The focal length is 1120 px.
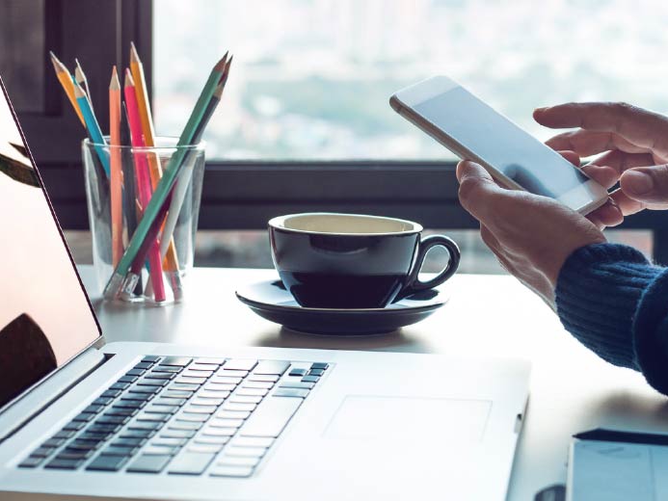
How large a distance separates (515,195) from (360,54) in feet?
2.36

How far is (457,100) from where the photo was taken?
849 mm

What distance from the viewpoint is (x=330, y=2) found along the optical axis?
1.40 m

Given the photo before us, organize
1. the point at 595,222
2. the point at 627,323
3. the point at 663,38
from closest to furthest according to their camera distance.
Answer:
the point at 627,323
the point at 595,222
the point at 663,38

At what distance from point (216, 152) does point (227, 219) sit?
89 millimetres

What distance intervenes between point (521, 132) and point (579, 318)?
241mm

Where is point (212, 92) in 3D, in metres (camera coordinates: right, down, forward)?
(-0.09, -0.12, 0.89)

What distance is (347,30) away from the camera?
140 centimetres

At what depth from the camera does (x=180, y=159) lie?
3.01ft

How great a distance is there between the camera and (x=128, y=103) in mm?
943

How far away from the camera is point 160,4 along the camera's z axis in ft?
4.64

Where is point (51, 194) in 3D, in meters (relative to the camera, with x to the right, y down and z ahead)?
(-0.34, -0.07, 1.40)

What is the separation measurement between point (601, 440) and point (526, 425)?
71 mm

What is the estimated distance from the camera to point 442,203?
1393 mm

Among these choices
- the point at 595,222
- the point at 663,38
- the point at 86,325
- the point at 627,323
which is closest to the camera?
the point at 627,323

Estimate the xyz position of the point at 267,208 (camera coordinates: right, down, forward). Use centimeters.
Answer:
(-8, -5, 143)

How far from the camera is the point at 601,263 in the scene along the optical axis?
0.66 m

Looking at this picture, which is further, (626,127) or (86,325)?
(626,127)

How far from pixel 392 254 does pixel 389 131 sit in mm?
627

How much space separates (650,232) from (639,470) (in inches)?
37.7

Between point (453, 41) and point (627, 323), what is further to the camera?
point (453, 41)

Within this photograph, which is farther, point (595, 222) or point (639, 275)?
point (595, 222)

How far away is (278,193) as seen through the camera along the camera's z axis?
1420 millimetres
